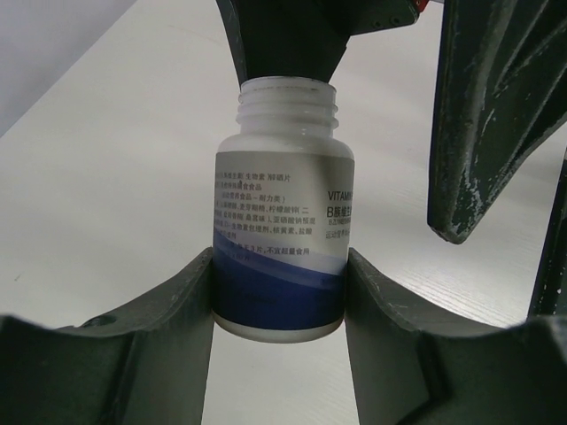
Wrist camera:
From where this photo was taken, how far away is pixel (206,134) (inches)? Use a full sentence.

The image puts pixel (206,134) at a depth of 18.4 inches.

From where this photo was taken, how far away is pixel (166,144) (inches)? Use a full sentence.

The image puts pixel (166,144) at a depth of 18.2 inches.

From where this photo was taken, how far away is pixel (254,94) (inches)? Use a full sentence.

The image puts pixel (254,94) at a depth of 4.6 inches.

From where this photo was taken, how far away is pixel (230,111) (inches)? Use a full sentence.

The image puts pixel (230,111) at a depth of 18.9 inches.

From where this photo was taken, how far away is pixel (36,315) (inches)? Use a full sentence.

The image puts pixel (36,315) at a depth of 14.9 inches.

From where this photo was taken, how far away is pixel (532,16) (inches)? Use a full sentence.

The image puts pixel (532,16) at a depth of 2.9 inches.

How far away from the viewer does pixel (468,72) sit (inches)? Use a full sentence.

The distance between the lens and pixel (468,72) is 2.8 inches.

Estimate how far pixel (36,315) lies from pixel (166,144) in the physical scene. Use inches. Use a full sentence.

The Euclidean distance from pixel (166,144) to pixel (36,315) measures 9.8 inches.

